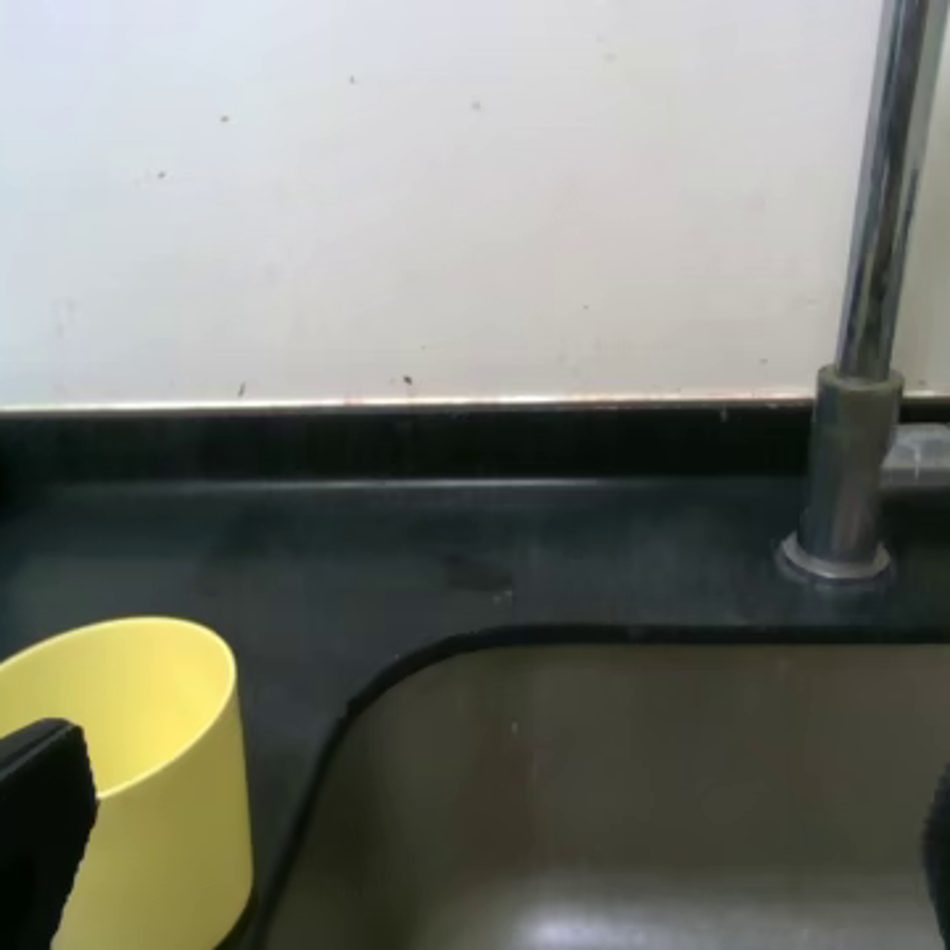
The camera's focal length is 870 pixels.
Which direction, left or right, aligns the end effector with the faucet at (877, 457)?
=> right
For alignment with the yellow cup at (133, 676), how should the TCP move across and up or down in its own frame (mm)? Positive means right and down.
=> (-122, 107)
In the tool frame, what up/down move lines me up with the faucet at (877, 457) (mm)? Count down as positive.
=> 101
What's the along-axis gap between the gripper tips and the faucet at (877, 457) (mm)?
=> 288
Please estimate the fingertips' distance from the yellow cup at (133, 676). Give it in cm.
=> 21.4
